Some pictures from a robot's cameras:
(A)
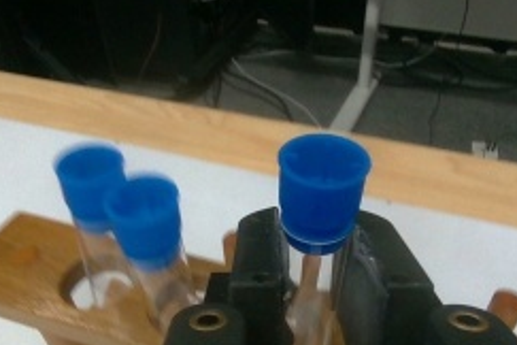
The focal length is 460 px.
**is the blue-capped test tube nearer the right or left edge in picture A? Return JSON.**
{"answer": "left"}

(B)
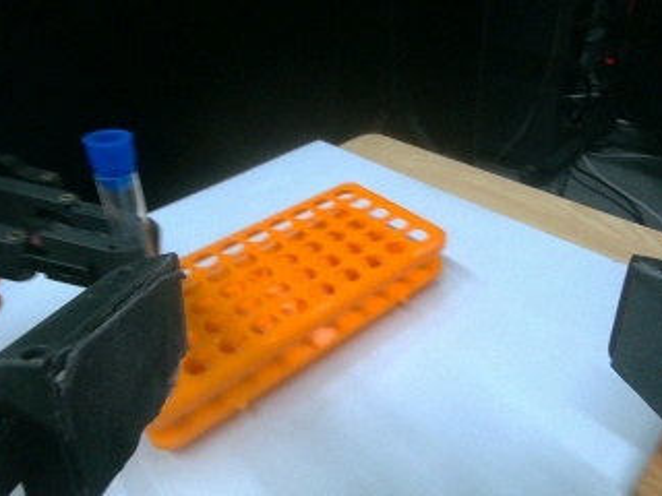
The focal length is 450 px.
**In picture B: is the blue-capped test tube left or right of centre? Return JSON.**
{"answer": "left"}

